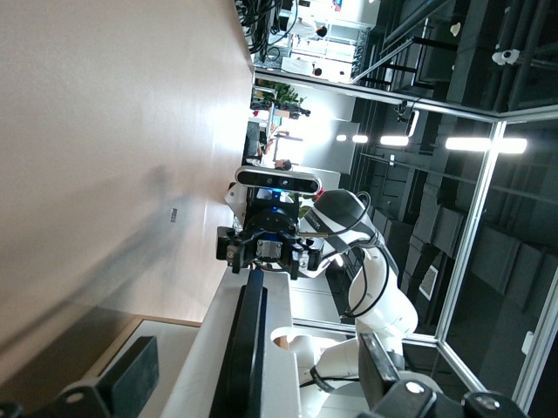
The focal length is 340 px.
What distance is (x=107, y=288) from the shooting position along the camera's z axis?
1.169ft

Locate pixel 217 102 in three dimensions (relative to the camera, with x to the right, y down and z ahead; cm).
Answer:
(-15.4, -26.5, 80.7)

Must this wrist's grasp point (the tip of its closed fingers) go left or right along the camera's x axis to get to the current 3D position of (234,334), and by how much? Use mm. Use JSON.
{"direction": "left", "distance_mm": 27}

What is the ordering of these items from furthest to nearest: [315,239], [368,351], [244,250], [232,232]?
[315,239]
[232,232]
[244,250]
[368,351]

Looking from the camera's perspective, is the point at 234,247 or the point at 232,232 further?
the point at 232,232

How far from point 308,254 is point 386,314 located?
34.5cm

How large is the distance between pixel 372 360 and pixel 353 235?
50.5 centimetres

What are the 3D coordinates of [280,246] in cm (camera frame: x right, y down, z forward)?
(-0.2, 4.2, 42.7)

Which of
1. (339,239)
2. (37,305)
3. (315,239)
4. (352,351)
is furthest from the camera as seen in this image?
(352,351)

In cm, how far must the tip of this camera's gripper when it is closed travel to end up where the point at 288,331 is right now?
14.3

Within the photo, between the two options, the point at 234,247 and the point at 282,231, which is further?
the point at 282,231

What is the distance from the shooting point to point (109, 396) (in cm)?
11.2

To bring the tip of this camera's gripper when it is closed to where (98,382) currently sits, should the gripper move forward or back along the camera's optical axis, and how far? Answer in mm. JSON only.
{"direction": "back", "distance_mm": 49}

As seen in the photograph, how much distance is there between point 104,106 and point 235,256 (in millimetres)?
200

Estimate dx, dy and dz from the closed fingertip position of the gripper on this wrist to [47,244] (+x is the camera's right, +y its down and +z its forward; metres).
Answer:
(-0.159, -0.039, 0.078)

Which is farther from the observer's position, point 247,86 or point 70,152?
point 247,86

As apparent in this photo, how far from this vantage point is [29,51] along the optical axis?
0.649ft

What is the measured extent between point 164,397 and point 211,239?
2.426 feet

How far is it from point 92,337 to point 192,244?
0.432 meters

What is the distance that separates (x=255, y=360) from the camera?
236 millimetres

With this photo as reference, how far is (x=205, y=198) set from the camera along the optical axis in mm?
839

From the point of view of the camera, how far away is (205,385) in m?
0.210

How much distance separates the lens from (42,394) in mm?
266

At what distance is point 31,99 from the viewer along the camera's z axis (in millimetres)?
206

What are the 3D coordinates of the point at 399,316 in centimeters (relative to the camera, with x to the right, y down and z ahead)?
(24.6, 21.6, 70.1)

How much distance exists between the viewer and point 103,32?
272 millimetres

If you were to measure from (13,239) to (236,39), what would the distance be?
910 mm
